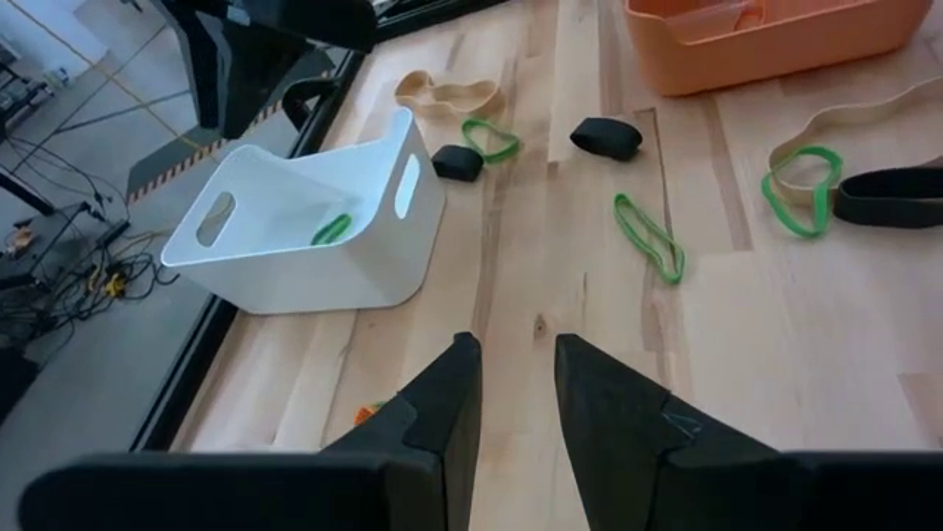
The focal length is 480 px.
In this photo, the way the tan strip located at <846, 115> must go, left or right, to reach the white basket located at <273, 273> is left.
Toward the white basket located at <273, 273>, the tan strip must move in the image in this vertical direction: down.
